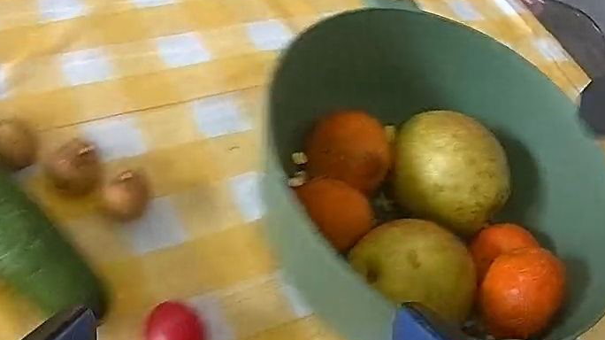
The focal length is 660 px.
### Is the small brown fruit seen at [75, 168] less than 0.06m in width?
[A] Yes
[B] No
[A] Yes

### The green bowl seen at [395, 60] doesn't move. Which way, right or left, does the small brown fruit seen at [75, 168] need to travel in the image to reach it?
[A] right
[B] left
[A] right

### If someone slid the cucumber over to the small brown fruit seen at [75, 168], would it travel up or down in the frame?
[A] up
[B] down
[A] up

